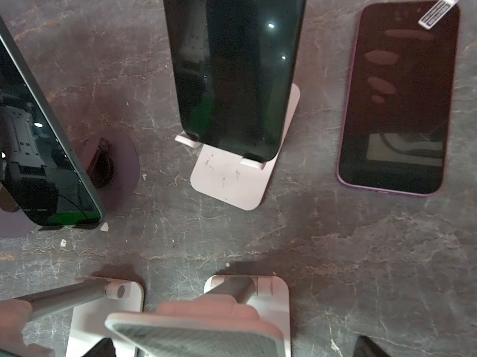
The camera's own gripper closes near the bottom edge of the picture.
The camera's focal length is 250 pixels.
Sideways and up-down adjustment to point the claw at the phone @ (397, 113), in cm? Count right and up as positive. (12.5, 6.5)
how much do i slide the jaws over and up or down so they're lined up on the white stand @ (228, 177)
Use cm. Use signs: + is right and up. (-0.3, 1.7)
How far in the gripper's pointing direction does the white stand @ (228, 177) lie beyond the fingertips, in cm? 14.1
Suppose you drive the end effector forward by 8 cm. Would you still come up short of the phone @ (397, 113)? yes
What's the left-right and up-down distance between where the gripper is pointing and the small white sticker @ (434, 18), in cm? Use signs: + is right and up. (15.6, 12.7)
